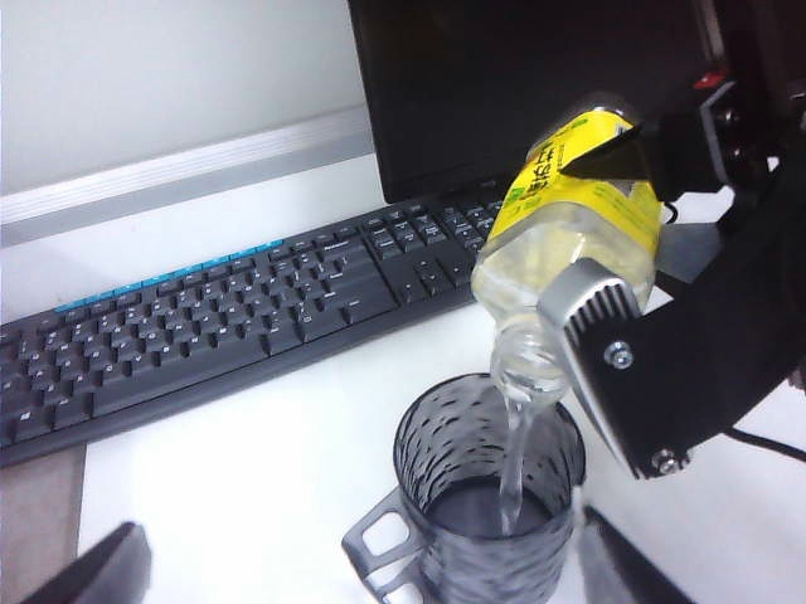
If someone slid the black keyboard at 98,365 over to the cup at 460,559, would it travel up or down in the frame? Answer: down
On which side of the gripper's jaws does the cup at 460,559 appear in the photo, left or right? Answer: right
If the black keyboard at 98,365 stays put, does the cup at 460,559 need a nudge closer to the camera or farther from the camera to meet it? Answer: farther
In the wrist camera image, does the black monitor at 469,78 need to be moved right or left to be at the black keyboard at 98,365? Answer: left
Image-space vertical direction needed to move the black monitor at 469,78 onto the black keyboard at 98,365: up or down? Answer: down
Destination is the cup at 460,559. Moving the black monitor at 469,78 there: closer to the camera or farther from the camera? Answer: closer
